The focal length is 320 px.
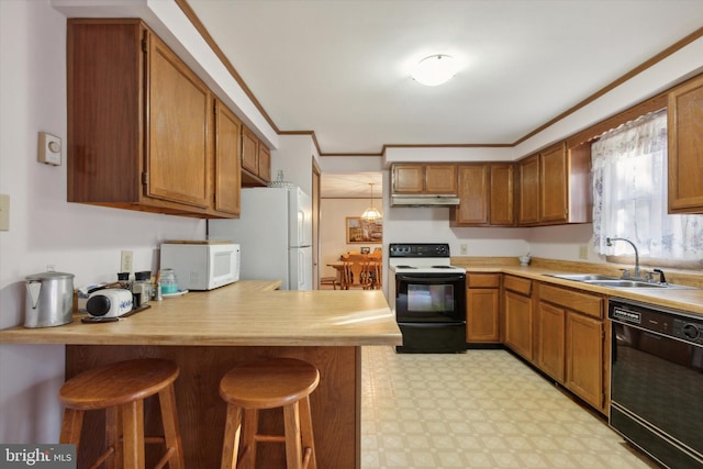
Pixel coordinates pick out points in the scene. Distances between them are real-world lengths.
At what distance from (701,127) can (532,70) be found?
92 cm

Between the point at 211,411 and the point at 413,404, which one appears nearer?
the point at 211,411

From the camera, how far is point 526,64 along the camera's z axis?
201cm

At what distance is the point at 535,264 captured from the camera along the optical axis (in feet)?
12.4

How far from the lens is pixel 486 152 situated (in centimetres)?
373

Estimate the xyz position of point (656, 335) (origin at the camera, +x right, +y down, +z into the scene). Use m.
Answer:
(1.55, 0.51, 1.64)

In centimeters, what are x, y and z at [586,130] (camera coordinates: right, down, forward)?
(193, -86, 266)

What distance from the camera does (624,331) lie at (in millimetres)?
1839

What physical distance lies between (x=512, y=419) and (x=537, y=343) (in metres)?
0.92

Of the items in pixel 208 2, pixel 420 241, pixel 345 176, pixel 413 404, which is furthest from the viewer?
pixel 345 176

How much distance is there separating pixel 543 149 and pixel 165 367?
11.7 ft

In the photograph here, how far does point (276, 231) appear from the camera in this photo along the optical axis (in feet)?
8.38

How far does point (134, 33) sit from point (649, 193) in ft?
10.7

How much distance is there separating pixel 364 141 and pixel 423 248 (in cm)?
147

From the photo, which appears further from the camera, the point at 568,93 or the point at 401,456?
the point at 568,93

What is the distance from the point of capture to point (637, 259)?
227cm

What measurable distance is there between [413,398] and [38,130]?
2566 mm

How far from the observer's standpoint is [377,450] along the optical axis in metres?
1.80

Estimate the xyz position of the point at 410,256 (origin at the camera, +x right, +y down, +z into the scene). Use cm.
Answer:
(72, 27, 395)

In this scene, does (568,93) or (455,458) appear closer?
(455,458)

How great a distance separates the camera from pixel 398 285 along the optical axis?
338cm

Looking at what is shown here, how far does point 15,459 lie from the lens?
3.56 feet

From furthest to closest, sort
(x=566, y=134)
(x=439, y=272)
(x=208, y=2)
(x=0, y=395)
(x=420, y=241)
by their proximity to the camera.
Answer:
(x=420, y=241)
(x=439, y=272)
(x=566, y=134)
(x=208, y=2)
(x=0, y=395)
